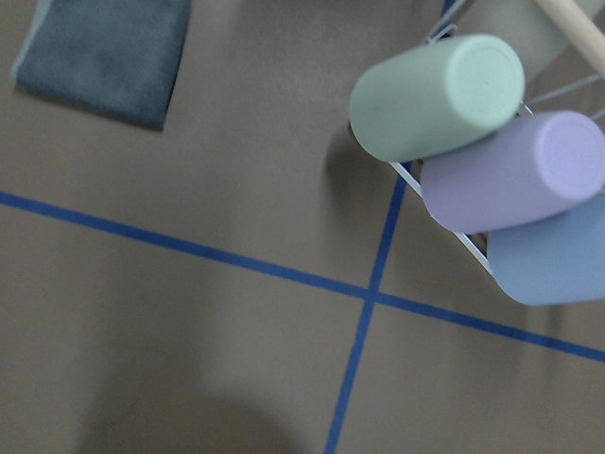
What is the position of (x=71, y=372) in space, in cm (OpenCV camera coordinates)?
(-19.0, 12.0, 35.6)

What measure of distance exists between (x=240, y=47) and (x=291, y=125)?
0.08 m

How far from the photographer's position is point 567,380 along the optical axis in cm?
40.4

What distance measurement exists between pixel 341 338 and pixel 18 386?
0.876 ft

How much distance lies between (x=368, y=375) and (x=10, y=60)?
1.333 ft

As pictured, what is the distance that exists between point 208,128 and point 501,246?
0.26 metres

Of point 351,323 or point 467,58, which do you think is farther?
point 351,323

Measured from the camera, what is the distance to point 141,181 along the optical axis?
37.1cm

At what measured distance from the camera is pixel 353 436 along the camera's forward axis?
379mm

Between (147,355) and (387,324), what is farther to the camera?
(387,324)

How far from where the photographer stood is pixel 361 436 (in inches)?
14.95

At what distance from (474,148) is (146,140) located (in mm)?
261

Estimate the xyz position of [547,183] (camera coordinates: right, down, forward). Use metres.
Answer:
(0.137, -0.024, 0.245)

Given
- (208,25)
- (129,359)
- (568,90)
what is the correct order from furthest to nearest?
(568,90) > (208,25) > (129,359)

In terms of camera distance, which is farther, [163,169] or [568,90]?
[568,90]

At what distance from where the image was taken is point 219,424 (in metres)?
0.37

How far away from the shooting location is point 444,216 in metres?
0.32

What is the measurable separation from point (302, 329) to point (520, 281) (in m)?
0.18

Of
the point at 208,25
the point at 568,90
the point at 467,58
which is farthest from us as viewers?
the point at 568,90

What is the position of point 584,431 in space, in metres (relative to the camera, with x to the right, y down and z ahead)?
(0.261, 0.191, 0.403)

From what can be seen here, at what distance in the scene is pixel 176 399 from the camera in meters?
0.36

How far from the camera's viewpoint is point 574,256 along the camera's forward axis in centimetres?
27.2

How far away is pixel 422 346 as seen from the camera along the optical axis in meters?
0.39
